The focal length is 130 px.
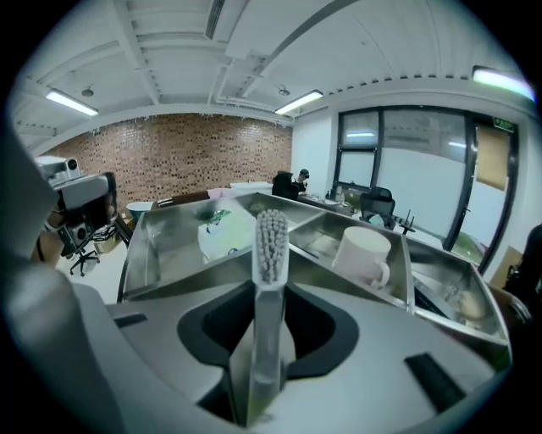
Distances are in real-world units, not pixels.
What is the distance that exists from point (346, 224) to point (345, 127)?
10.663 ft

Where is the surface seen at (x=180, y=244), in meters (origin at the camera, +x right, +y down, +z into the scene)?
(-0.289, 0.093, 0.366)

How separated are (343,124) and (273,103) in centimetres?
171.5

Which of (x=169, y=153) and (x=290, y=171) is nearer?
(x=169, y=153)

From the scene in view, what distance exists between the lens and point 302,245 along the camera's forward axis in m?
0.31

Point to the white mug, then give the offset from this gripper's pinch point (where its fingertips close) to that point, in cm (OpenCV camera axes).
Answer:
(364, 255), offset (14.7, 0.5, 5.3)

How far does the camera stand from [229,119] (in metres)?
2.60

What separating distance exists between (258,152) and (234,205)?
321.9 cm

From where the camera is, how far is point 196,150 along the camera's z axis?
2.56 m

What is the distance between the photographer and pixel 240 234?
0.29 metres

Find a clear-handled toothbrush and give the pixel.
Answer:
[271, 247]

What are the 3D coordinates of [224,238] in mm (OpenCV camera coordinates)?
(-95, 48, 265)

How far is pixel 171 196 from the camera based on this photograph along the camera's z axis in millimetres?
2646

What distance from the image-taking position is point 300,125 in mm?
3032

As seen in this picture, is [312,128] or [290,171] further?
[290,171]

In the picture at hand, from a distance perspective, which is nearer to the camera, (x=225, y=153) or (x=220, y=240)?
(x=220, y=240)

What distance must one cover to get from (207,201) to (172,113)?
3.24m

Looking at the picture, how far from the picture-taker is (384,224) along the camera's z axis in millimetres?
1026

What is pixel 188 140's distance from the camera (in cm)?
239.4
